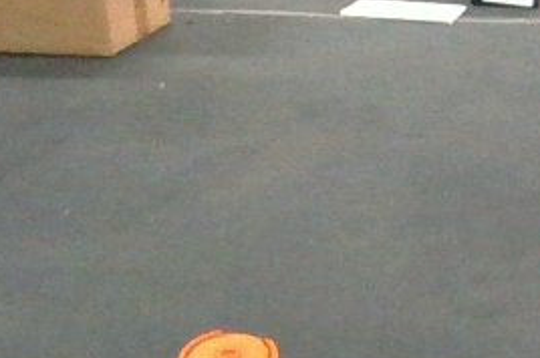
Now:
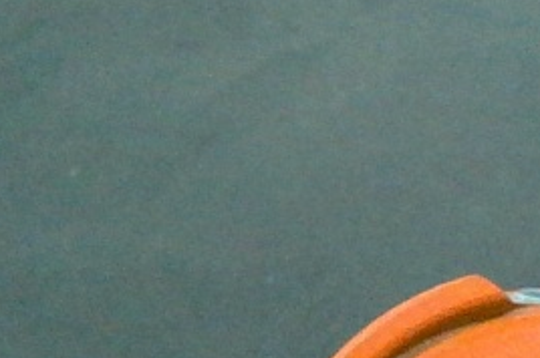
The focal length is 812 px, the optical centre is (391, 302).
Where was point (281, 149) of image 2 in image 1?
[223, 205]
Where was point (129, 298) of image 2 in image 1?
[103, 285]
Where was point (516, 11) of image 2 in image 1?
[416, 126]
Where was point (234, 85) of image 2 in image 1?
[193, 164]
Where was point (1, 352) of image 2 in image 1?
[9, 312]
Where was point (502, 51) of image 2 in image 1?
[400, 151]
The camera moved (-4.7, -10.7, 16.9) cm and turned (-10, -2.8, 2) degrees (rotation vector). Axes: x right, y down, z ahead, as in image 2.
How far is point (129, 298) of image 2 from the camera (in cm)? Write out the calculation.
In image 1: (103, 285)
Lens distortion: small
With the camera's turn undone = (103, 285) rotated by (10, 2.8, -2) degrees = (139, 152)
Disparity in y = 152 − 298 = -146 px
Pixels from centre = 152 − 302 = -150 px
Depth = (focal length × move down − pixels from centre × move ahead) / disparity = (812 × (-10.7) − (-150) × 16.9) / (-146) = (-8688.4 − (-2535)) / (-146) = -6153.4 / (-146) = 42.1 cm
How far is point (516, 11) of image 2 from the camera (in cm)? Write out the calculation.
In image 1: (416, 126)
Lens distortion: small
With the camera's turn undone = (416, 126) rotated by (10, 2.8, -2) degrees = (449, -32)
Disparity in x = 449 − 516 = -67 px
Pixels from centre = 449 − 391 = 58 px
Depth = (focal length × move right − pixels from centre × move ahead) / disparity = (812 × (-4.7) − 58 × 16.9) / (-67) = (-3816.4 − 980.2) / (-67) = -4796.6 / (-67) = 71.6 cm
